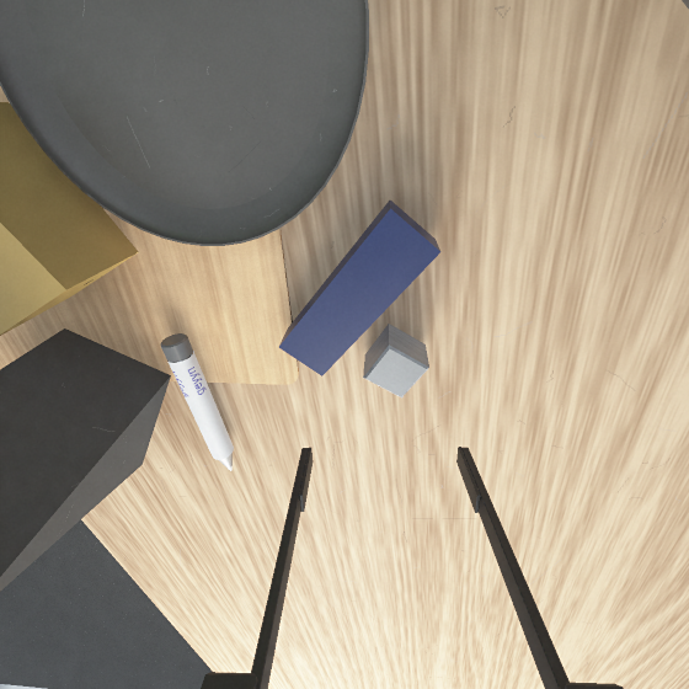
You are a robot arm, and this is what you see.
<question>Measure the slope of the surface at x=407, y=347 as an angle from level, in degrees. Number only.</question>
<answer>89</answer>
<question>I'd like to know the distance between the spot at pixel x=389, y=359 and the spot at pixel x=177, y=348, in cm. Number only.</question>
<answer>12.7</answer>
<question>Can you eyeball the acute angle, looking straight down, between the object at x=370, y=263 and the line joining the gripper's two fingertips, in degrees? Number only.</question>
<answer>50</answer>
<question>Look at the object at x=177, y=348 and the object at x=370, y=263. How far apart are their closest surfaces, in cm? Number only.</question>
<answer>6.2</answer>
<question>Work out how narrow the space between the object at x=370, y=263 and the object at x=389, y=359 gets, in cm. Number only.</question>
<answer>1.4</answer>
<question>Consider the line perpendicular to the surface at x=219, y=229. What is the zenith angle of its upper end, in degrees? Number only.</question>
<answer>23</answer>
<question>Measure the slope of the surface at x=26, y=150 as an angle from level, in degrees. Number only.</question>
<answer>90</answer>
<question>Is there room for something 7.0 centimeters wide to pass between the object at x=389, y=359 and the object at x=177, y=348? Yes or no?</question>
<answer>yes</answer>
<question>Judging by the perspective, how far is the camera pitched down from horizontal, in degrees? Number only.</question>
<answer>58</answer>
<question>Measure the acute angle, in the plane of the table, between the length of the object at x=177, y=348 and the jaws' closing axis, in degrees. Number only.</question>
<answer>85</answer>
